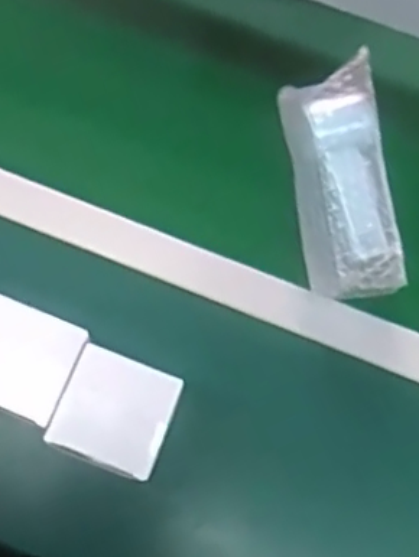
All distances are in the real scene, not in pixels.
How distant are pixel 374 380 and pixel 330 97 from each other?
0.254 m

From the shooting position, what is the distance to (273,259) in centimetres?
75.6

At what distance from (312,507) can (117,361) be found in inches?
10.89

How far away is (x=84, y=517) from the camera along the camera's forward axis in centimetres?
69.7

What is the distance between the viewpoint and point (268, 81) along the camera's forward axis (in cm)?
76.8

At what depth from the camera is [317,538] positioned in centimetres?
71.5

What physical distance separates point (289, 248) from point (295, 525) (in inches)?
9.67

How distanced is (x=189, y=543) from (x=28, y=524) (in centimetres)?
14.0

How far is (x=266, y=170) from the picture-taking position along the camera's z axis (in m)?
0.761

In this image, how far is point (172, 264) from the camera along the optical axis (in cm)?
73.1

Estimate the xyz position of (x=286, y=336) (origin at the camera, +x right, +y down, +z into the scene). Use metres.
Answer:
(0.068, 0.052, 0.731)

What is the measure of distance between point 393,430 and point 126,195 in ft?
1.074

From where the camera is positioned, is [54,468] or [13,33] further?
[13,33]

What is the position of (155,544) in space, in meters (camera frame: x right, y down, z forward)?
(-0.048, 0.229, 0.699)

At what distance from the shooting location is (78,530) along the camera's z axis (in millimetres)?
694

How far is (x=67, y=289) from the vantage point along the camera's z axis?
740 millimetres

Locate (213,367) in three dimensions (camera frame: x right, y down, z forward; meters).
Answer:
(0.002, 0.079, 0.728)

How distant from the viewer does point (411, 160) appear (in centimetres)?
79.7

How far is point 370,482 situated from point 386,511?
0.091ft

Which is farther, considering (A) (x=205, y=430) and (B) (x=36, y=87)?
(B) (x=36, y=87)
